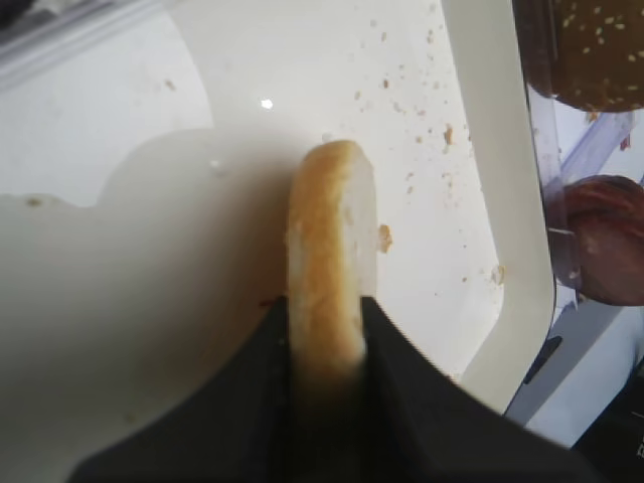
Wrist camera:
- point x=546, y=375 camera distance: 17.4 in.
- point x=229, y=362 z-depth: 3.4 in.
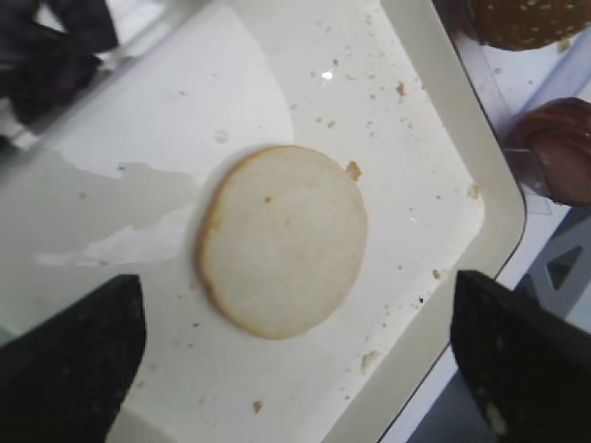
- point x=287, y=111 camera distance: 8.6 in.
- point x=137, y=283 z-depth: 4.7 in.
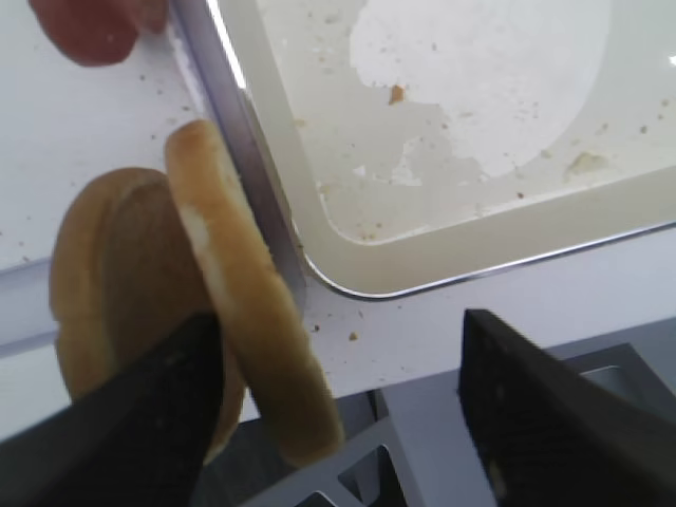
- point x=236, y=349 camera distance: 4.2 in.
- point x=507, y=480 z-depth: 3.7 in.
